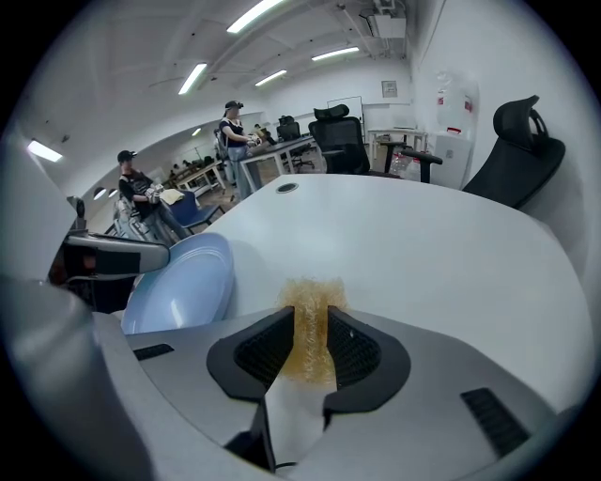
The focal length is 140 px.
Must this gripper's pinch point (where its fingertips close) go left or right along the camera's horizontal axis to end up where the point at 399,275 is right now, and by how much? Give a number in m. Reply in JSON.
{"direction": "right", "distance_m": 0.111}

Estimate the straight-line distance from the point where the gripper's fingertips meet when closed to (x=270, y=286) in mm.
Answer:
72

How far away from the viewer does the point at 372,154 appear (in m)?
2.732

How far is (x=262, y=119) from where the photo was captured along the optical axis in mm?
4726

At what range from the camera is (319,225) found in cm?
23.5

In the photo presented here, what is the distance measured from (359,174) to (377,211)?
1.220 m

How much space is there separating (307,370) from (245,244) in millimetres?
209

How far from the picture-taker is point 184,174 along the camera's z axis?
374.1 centimetres

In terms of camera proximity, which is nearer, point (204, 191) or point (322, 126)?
point (322, 126)

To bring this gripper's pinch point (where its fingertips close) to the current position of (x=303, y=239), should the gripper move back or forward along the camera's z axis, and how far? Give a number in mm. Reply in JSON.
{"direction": "forward", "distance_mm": 112}

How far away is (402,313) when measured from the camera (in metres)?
0.112

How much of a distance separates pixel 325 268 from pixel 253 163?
7.865 ft

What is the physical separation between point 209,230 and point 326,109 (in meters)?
1.488

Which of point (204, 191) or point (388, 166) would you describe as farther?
point (204, 191)

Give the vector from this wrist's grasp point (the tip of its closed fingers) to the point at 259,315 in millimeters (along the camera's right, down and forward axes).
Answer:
(-46, 30, 36)

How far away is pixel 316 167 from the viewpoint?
307.2 centimetres

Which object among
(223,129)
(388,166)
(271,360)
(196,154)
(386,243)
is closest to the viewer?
(271,360)

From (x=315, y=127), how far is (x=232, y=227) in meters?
1.282

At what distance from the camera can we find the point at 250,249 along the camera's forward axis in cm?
22.8

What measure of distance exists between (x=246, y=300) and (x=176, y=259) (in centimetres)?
20.8

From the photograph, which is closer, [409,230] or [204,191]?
[409,230]

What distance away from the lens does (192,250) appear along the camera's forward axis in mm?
237

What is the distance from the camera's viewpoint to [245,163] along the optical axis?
1881 millimetres

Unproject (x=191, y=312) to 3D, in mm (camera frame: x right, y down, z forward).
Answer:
(-164, 102, 155)

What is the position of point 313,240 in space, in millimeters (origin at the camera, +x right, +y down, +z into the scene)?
(9, 1, 211)

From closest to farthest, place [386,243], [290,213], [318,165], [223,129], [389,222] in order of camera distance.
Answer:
[386,243], [389,222], [290,213], [223,129], [318,165]

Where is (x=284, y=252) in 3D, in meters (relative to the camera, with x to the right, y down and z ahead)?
(-0.034, 0.018, 0.207)
